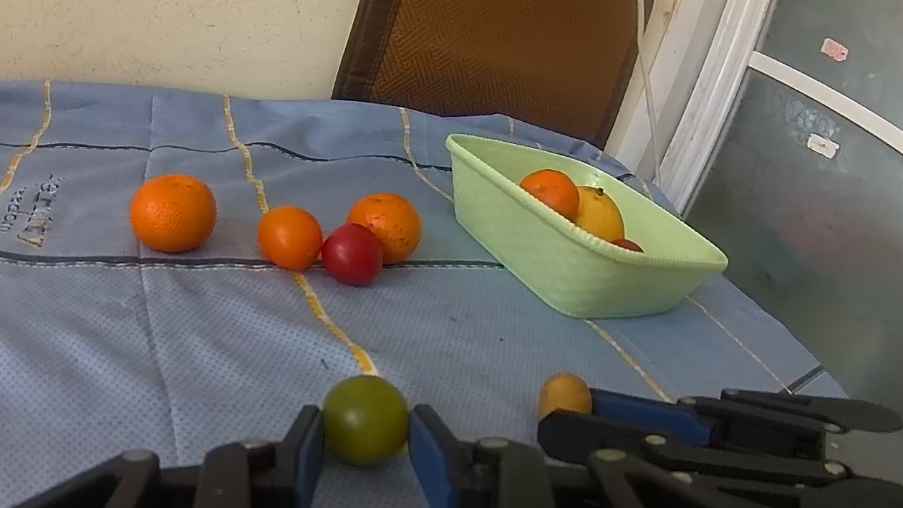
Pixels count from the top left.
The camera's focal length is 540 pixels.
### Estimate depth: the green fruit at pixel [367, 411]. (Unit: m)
0.147 metres

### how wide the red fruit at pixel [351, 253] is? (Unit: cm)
2.9 centimetres

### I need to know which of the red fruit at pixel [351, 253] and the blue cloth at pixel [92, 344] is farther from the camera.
the red fruit

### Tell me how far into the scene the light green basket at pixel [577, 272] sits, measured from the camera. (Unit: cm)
26.5 centimetres

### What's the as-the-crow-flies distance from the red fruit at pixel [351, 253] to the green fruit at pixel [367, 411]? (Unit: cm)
10.8 centimetres

